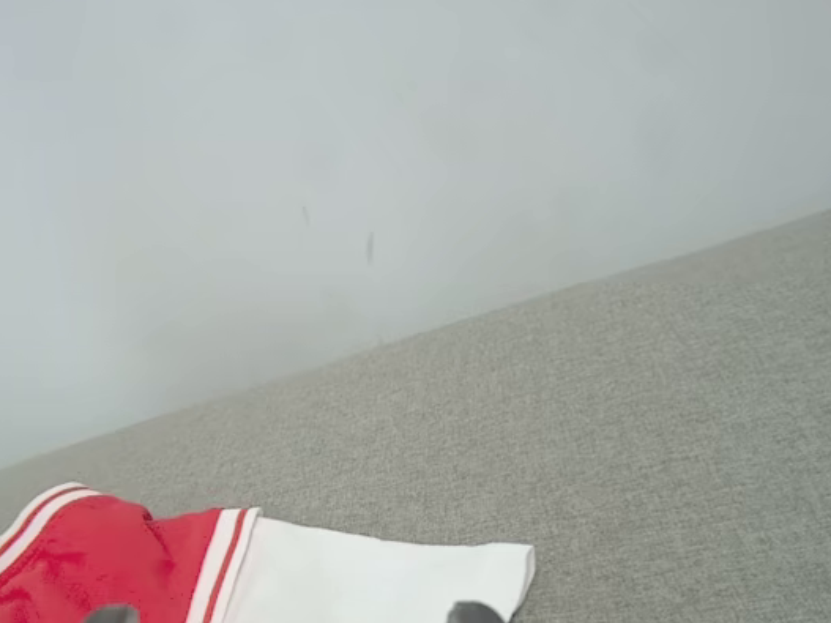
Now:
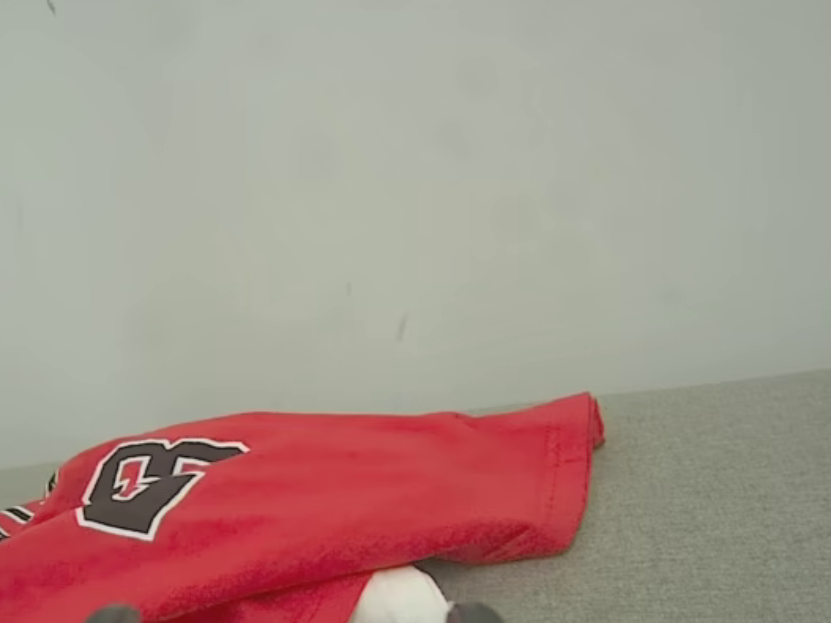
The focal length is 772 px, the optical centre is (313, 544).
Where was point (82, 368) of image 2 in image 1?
[50, 353]
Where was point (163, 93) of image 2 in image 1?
[65, 41]
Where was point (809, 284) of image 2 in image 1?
[811, 113]
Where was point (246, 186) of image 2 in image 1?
[175, 125]
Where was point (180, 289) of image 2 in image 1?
[130, 251]
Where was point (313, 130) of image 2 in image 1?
[231, 47]
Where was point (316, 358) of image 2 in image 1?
[286, 298]
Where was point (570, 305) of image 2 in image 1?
[547, 187]
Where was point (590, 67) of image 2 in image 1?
out of view
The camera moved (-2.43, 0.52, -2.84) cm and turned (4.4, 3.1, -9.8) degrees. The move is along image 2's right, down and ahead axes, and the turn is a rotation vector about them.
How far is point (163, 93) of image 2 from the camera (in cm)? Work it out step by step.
In image 1: (65, 41)
Lens distortion: too large to triangulate
Depth: about 48.6 cm
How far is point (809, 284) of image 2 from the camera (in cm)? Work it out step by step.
In image 1: (811, 113)
Lens distortion: too large to triangulate
Depth: about 48.0 cm
